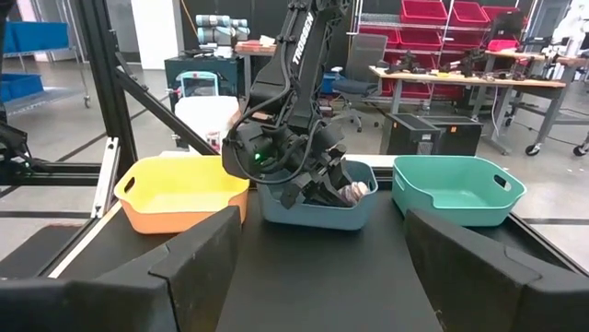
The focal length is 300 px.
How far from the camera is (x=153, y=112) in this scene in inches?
21.72

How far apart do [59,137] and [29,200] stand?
1174mm

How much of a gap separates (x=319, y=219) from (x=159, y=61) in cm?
581.2

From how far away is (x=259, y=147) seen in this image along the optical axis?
43.7cm

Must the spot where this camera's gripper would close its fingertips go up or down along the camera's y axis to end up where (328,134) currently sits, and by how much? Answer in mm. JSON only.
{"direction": "up", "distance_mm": 69}

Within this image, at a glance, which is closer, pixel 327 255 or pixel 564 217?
pixel 327 255

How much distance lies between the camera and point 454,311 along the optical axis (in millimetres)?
78

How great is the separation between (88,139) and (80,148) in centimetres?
21.9

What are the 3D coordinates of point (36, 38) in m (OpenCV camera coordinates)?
(-2.824, -1.400, 3.221)

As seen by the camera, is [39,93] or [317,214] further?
[39,93]

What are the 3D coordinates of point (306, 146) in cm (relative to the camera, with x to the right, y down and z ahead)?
(1.7, -3.2, 46.0)

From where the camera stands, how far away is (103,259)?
16.64 inches

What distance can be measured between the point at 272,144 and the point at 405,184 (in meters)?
0.24

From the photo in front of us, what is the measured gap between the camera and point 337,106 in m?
4.02

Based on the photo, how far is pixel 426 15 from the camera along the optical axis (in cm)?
363.1

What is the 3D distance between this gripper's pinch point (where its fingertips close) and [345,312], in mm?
300

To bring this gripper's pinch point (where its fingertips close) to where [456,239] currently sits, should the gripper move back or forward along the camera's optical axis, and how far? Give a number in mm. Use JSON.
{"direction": "back", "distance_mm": 31}

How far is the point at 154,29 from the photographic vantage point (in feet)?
16.84

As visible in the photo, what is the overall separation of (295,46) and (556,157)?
391.3cm

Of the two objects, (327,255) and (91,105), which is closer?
(327,255)

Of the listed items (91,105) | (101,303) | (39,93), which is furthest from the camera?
(91,105)

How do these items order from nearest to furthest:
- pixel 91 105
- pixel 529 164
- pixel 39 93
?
pixel 529 164 < pixel 39 93 < pixel 91 105

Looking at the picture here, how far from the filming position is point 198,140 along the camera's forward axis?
1.907 ft

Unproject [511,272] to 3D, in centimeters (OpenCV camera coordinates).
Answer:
(4.5, 2.2, 6.1)

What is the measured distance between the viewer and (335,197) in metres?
0.47

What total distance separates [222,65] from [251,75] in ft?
1.00

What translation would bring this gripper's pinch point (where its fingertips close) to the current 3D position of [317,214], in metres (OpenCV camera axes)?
(0.023, 0.056, 0.363)
